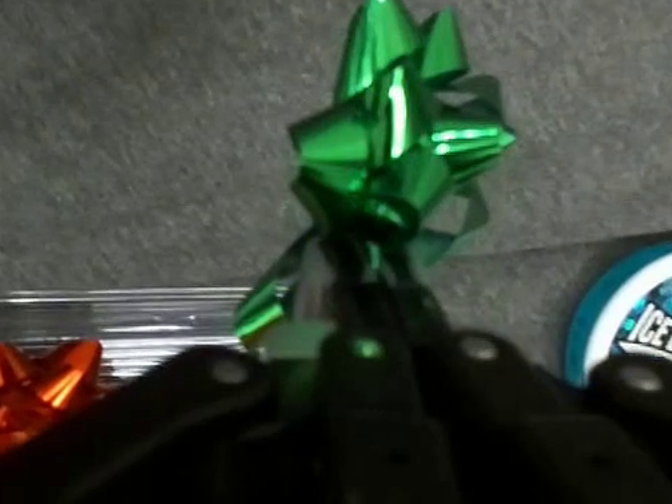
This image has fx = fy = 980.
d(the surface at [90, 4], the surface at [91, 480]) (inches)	8.2
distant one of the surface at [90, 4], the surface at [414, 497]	surface at [90, 4]
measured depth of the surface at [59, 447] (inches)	4.0
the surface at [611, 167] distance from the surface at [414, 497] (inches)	10.5
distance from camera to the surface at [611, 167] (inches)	13.5
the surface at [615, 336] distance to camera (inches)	13.4
